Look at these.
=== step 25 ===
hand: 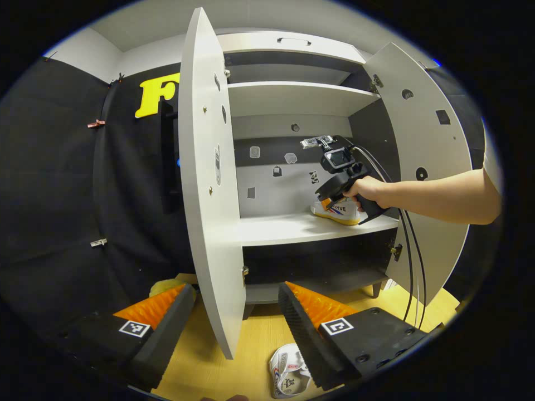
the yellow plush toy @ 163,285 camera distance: 0.47 meters
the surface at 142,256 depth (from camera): 0.70 meters
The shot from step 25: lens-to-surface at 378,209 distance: 0.32 meters
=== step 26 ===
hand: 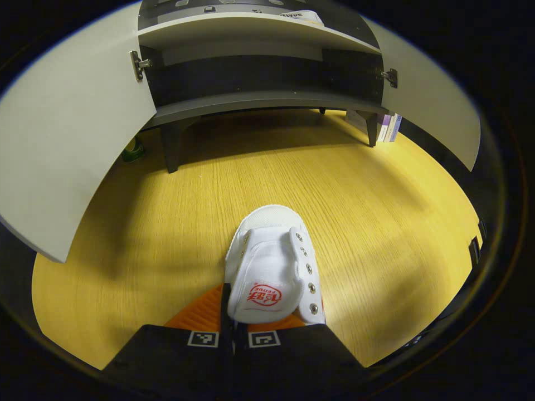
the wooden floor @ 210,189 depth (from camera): 0.26 meters
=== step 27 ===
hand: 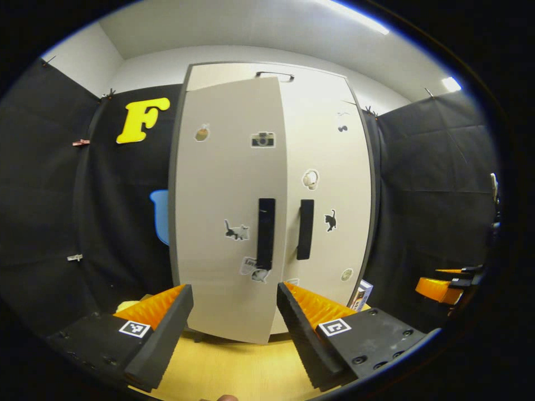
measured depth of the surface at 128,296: 0.63 meters
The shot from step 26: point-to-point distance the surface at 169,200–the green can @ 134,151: 0.21 meters
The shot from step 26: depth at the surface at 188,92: 0.34 meters
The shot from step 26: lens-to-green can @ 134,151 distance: 0.30 meters
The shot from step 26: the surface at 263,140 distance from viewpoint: 0.37 meters
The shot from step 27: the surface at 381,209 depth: 0.86 meters
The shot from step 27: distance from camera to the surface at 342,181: 0.38 meters
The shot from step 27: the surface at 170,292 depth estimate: 0.11 meters
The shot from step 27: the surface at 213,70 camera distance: 0.38 meters
